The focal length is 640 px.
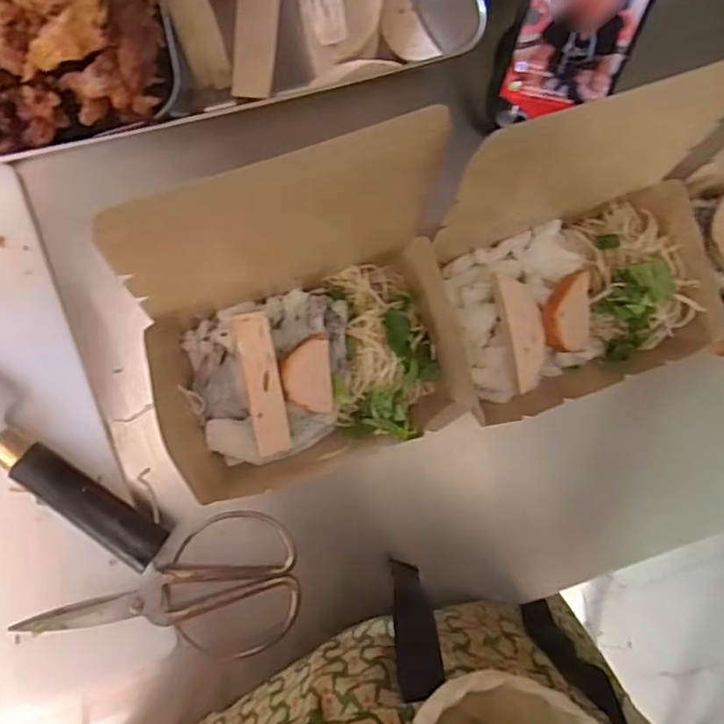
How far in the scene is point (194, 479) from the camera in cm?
39.8

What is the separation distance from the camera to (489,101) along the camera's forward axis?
0.459m

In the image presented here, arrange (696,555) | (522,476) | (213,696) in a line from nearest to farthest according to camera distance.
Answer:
(213,696)
(522,476)
(696,555)

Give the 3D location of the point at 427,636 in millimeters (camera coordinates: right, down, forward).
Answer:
(33, 139, 340)

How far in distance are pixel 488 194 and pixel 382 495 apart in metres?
0.426

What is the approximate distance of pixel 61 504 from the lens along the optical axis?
1.384ft

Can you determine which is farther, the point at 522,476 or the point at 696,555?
the point at 696,555

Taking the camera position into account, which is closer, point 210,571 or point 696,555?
point 210,571

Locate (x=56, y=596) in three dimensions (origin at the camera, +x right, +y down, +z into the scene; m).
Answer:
(-0.205, 0.156, 0.433)

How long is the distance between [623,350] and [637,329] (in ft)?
0.065

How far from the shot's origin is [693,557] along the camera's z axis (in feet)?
4.486

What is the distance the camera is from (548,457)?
68.9cm

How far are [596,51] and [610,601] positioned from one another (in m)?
1.228

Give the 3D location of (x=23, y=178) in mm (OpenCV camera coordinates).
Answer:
(-235, -128, 423)

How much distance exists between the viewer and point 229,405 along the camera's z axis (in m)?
0.436

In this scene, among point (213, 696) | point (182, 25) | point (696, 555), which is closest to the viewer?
point (182, 25)

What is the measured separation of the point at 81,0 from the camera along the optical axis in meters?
0.321

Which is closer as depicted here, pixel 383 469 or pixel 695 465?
pixel 695 465

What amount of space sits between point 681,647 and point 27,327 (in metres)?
1.437

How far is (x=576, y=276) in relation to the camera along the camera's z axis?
440 millimetres

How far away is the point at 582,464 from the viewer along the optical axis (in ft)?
2.196

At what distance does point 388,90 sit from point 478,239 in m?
0.140

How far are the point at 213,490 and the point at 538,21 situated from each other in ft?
1.236
